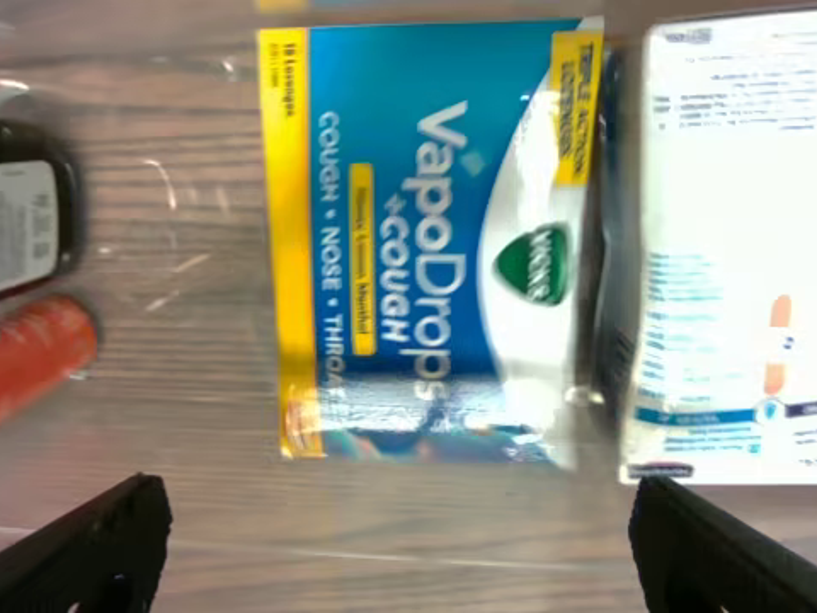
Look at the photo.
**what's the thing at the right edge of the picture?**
It's a white package with small printed text and an orange graphic on it.

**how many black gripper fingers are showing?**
two

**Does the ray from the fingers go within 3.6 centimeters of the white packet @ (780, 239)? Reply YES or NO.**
NO

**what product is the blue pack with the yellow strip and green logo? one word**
lozenges

